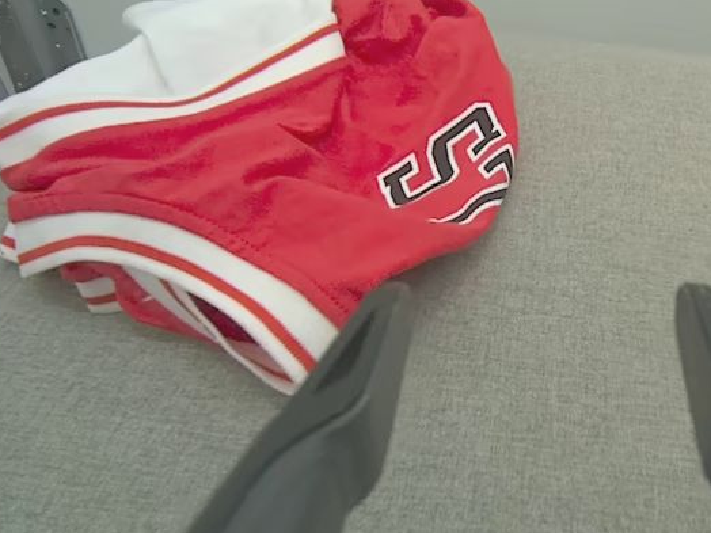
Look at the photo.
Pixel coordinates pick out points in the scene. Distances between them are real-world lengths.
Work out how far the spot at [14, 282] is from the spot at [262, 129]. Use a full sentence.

The distance separating the spot at [14, 282] and the spot at [262, 129] is roughly 4.4 inches.

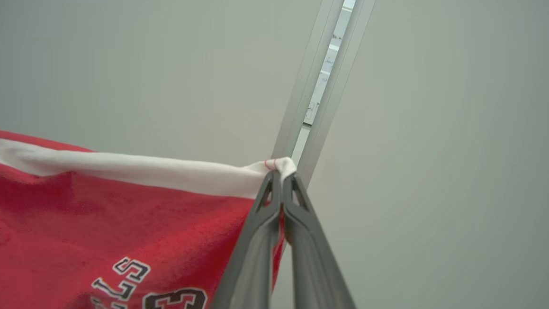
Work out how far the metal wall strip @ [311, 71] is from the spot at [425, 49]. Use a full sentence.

The distance separating the metal wall strip @ [311, 71] and the spot at [425, 49] is roughly 8.2 inches.

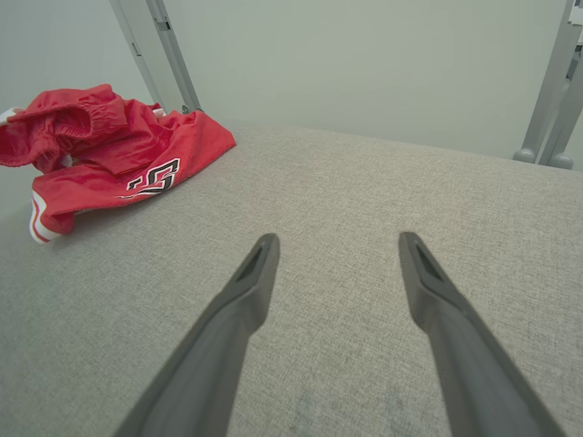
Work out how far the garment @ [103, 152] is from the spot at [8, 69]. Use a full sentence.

The distance separating the garment @ [103, 152] and the spot at [8, 69] is roughly 20.5 inches.

